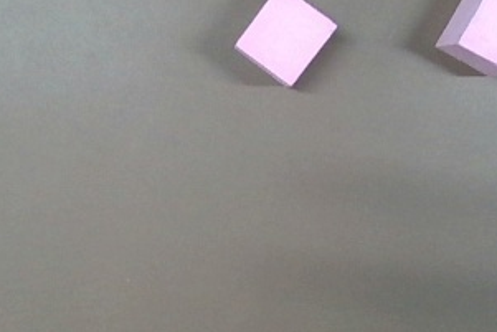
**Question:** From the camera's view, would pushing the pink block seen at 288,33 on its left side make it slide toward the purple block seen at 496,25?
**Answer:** yes

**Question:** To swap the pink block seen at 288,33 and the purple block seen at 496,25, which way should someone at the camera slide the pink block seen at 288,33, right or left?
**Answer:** right

